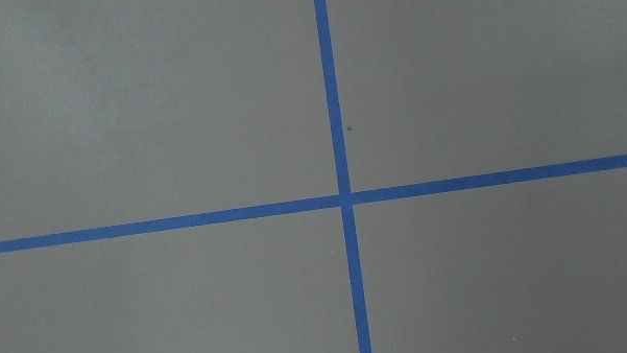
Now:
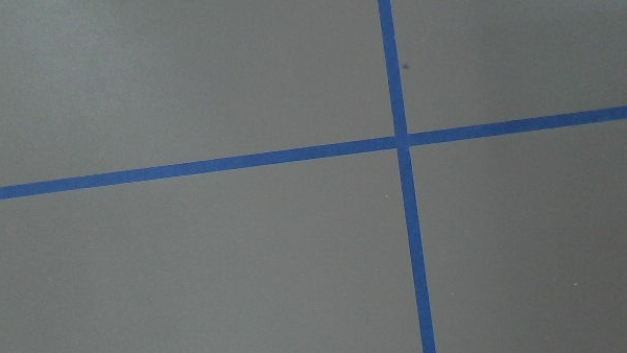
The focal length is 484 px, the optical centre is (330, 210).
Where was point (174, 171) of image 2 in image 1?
[134, 228]
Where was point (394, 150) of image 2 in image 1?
[339, 208]
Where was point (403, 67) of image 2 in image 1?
[346, 129]
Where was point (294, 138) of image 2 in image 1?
[244, 197]
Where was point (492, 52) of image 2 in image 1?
[432, 114]
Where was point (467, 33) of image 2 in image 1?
[408, 96]
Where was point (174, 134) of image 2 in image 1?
[135, 193]
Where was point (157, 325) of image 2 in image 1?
out of view
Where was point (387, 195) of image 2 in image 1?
[332, 251]
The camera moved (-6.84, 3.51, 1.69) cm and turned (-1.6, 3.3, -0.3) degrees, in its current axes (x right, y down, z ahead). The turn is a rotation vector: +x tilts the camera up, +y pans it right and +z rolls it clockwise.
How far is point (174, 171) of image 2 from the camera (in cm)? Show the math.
In image 1: (134, 228)
Lens distortion: small
Corrected for the turn = (134, 228) rotated by (1.6, -3.3, 0.3) degrees = (101, 214)
Disparity in x = 101 − 174 = -73 px
Pixels from centre = 101 − 330 = -229 px
Depth = (focal length × move right − pixels from centre × move ahead) ÷ disparity = (484 × (-6.84) − (-229) × 1.69) ÷ (-73) = (-3310.56 − (-387.01)) ÷ (-73) = -2923.55 ÷ (-73) = 40.0 cm
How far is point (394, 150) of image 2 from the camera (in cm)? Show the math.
In image 1: (339, 208)
Lens distortion: small
Corrected for the turn = (339, 208) rotated by (1.6, -3.3, 0.3) degrees = (311, 194)
Disparity in x = 311 − 394 = -83 px
Pixels from centre = 311 − 330 = -19 px
Depth = (focal length × move right − pixels from centre × move ahead) ÷ disparity = (484 × (-6.84) − (-19) × 1.69) ÷ (-83) = (-3310.56 − (-32.11)) ÷ (-83) = -3278.45 ÷ (-83) = 39.5 cm
